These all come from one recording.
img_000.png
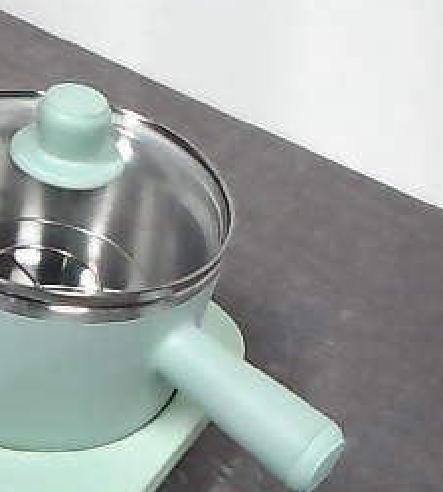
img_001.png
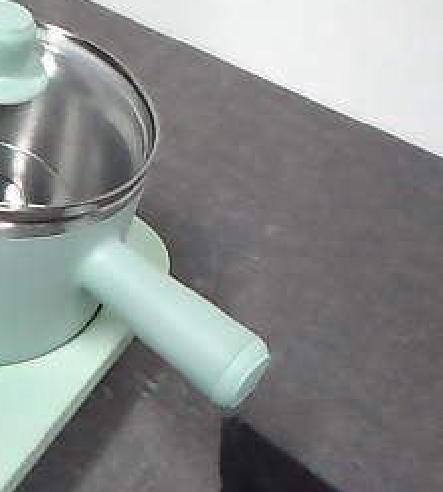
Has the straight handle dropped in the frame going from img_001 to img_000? yes
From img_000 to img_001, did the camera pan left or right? right
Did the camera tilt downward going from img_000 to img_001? yes
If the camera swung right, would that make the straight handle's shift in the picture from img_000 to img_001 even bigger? yes
